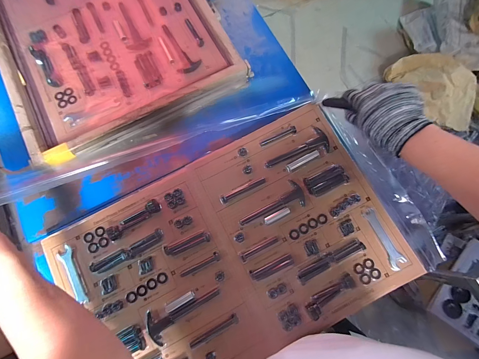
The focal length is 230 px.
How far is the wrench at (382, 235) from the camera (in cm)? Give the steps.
Edges: (361, 210), (400, 268)
Actual span across the line of sight ≈ 13.0 cm
Apparent span = √((400 - 361)² + (268 - 210)²) = 70 px
Depth = focal length × actual span / apparent span = 230 × 13.0 / 70 = 42.7 cm
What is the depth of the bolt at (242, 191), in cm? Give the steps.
Edges: (220, 201), (265, 178)
Actual span across the line of sight ≈ 9.8 cm
Apparent span = √((265 - 220)² + (201 - 178)²) = 51 px
Depth = focal length × actual span / apparent span = 230 × 9.8 / 51 = 44.2 cm
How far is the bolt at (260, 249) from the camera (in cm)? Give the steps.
Edges: (240, 259), (277, 237)
Actual span across the line of sight ≈ 8.0 cm
Apparent span = √((277 - 240)² + (259 - 237)²) = 43 px
Depth = focal length × actual span / apparent span = 230 × 8.0 / 43 = 42.8 cm
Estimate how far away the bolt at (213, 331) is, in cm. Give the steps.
Edges: (190, 347), (237, 316)
Actual span across the line of sight ≈ 9.9 cm
Apparent span = √((237 - 190)² + (347 - 316)²) = 56 px
Depth = focal length × actual span / apparent span = 230 × 9.9 / 56 = 40.7 cm
